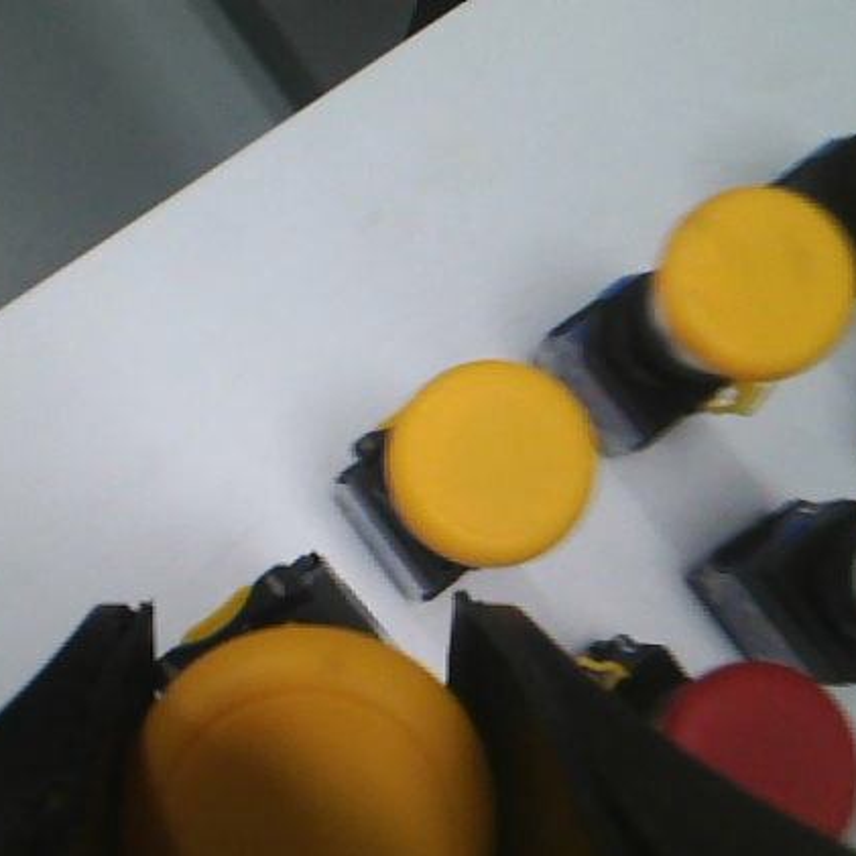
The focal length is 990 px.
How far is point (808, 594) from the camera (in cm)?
21.5
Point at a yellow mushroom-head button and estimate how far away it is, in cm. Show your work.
Location: (308, 804)
Endpoints: (133, 800), (491, 800)
Apparent size = 491 - 133 = 358 px
True size ~ 3.7 cm
Depth = focal length * true size / apparent size = 990 * 3.7 / 358 = 10.2 cm
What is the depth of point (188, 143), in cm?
109.6
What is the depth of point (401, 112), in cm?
27.2
